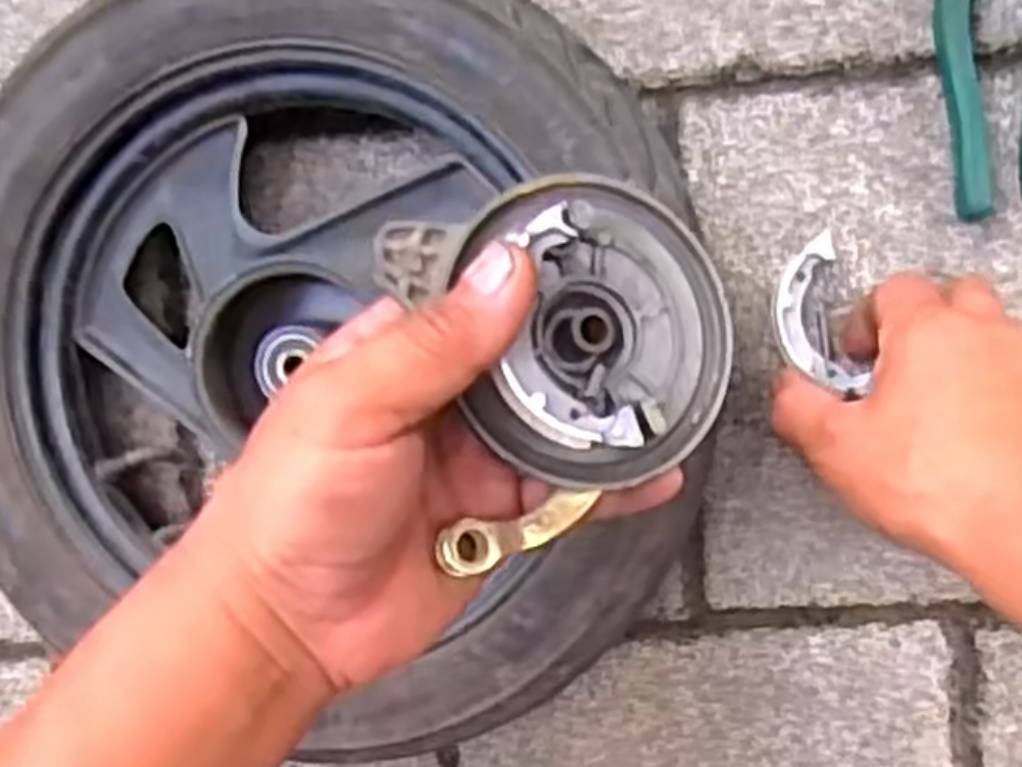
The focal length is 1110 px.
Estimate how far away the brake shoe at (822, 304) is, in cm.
49.4
